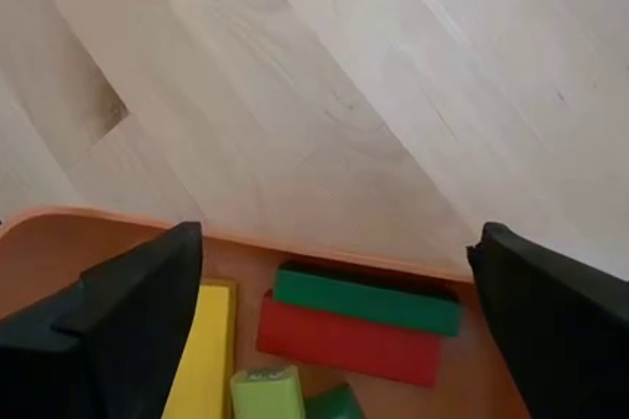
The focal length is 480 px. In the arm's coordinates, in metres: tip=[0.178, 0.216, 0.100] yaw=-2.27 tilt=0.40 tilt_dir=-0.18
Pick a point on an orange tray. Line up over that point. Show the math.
Orange tray: at (22, 255)
Where the gripper would land: (371, 195)
Offset right in the picture ≈ -0.120 m
Offset up in the picture ≈ -0.019 m
Picture right, in the arm's axes = (cos(yaw), sin(yaw)) = (cos(-2.27), sin(-2.27)) = (-0.644, -0.765)
Picture up, in the arm's axes = (-sin(yaw), cos(yaw)) = (0.765, -0.644)
Move = offset right * picture right + offset up * picture up = -0.120 * (-0.644, -0.765) + (-0.019) * (0.765, -0.644) = (0.063, 0.104) m
Target = tip + move = (0.178, 0.216) + (0.063, 0.104) = (0.241, 0.320) m
Length of the move = sqrt(0.063^2 + 0.104^2) = 0.122 m
Lined up before the move (within 0.02 m)? 0.122 >= 0.02, so no
